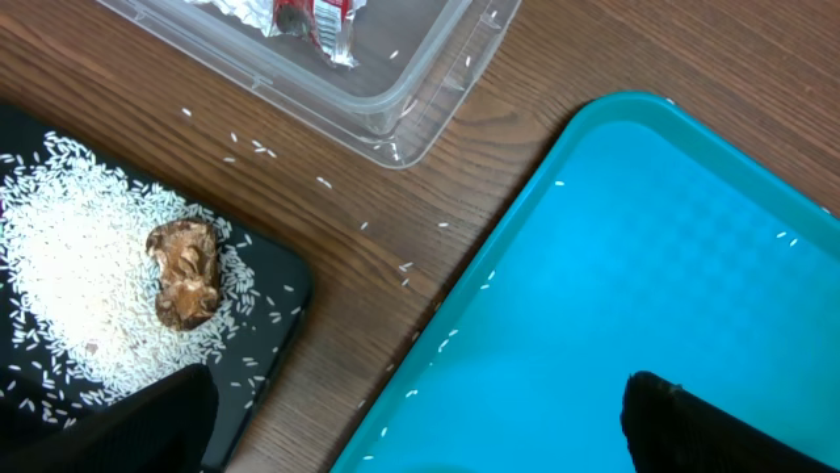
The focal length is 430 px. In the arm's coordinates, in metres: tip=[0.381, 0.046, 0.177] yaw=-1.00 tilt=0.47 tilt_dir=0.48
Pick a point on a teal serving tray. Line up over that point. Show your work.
Teal serving tray: pixel (654, 267)
Spot straight below the gripper: (406, 294)
Offset right in the image ≈ 0.164 m
Offset up in the image ≈ 0.020 m
Image right, in the arm's axes = (cos(yaw), sin(yaw)) = (cos(-1.00), sin(-1.00)) = (0.540, -0.841)
Image up, in the arm's axes = (-sin(yaw), cos(yaw)) = (0.841, 0.540)
Move = offset right * image right + offset up * image up = 0.164 * (0.540, -0.841) + 0.020 * (0.841, 0.540) = (0.105, -0.127) m
Goal = tip + move = (0.381, 0.046) + (0.105, -0.127) = (0.486, -0.081) m
Length of the move = sqrt(0.105^2 + (-0.127)^2) = 0.165 m
Lined up before the move (within 0.02 m)? 0.165 >= 0.02, so no
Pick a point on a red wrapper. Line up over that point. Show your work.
Red wrapper: pixel (316, 20)
Spot straight below the gripper: (406, 294)
Offset right in the image ≈ -0.051 m
Offset up in the image ≈ 0.153 m
Image right, in the arm's axes = (cos(yaw), sin(yaw)) = (cos(-1.00), sin(-1.00)) = (0.540, -0.841)
Image up, in the arm's axes = (-sin(yaw), cos(yaw)) = (0.841, 0.540)
Move = offset right * image right + offset up * image up = -0.051 * (0.540, -0.841) + 0.153 * (0.841, 0.540) = (0.101, 0.126) m
Goal = tip + move = (0.381, 0.046) + (0.101, 0.126) = (0.482, 0.172) m
Length of the move = sqrt(0.101^2 + 0.126^2) = 0.161 m
Lined up before the move (within 0.02 m)? 0.161 >= 0.02, so no
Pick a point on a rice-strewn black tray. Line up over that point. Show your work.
Rice-strewn black tray: pixel (260, 342)
Spot straight below the gripper: (406, 294)
Offset right in the image ≈ -0.092 m
Offset up in the image ≈ -0.031 m
Image right, in the arm's axes = (cos(yaw), sin(yaw)) = (cos(-1.00), sin(-1.00)) = (0.540, -0.841)
Image up, in the arm's axes = (-sin(yaw), cos(yaw)) = (0.841, 0.540)
Move = offset right * image right + offset up * image up = -0.092 * (0.540, -0.841) + (-0.031) * (0.841, 0.540) = (-0.076, 0.061) m
Goal = tip + move = (0.381, 0.046) + (-0.076, 0.061) = (0.305, 0.107) m
Length of the move = sqrt((-0.076)^2 + 0.061^2) = 0.097 m
Lined up before the move (within 0.02 m)? 0.097 >= 0.02, so no
